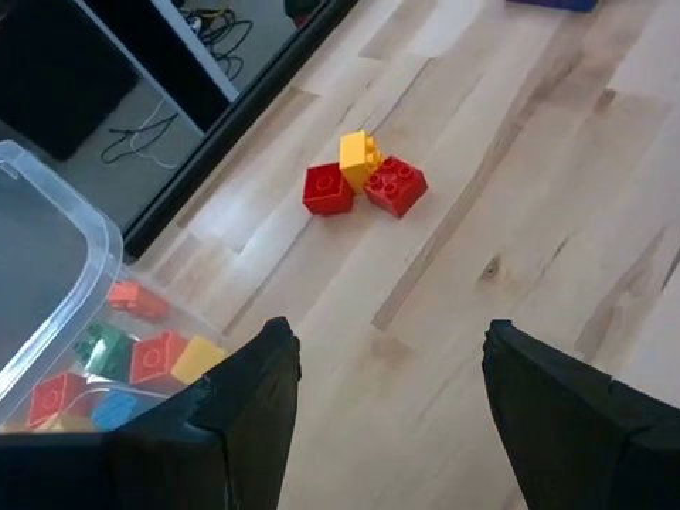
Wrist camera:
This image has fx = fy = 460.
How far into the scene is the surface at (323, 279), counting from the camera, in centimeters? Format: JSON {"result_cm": 32.6}
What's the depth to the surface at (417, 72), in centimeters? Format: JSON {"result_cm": 38.9}
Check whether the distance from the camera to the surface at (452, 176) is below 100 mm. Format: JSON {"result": false}
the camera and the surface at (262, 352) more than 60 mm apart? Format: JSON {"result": true}
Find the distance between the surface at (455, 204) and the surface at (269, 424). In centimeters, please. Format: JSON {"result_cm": 25.8}
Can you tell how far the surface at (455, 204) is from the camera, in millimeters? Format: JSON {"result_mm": 312}
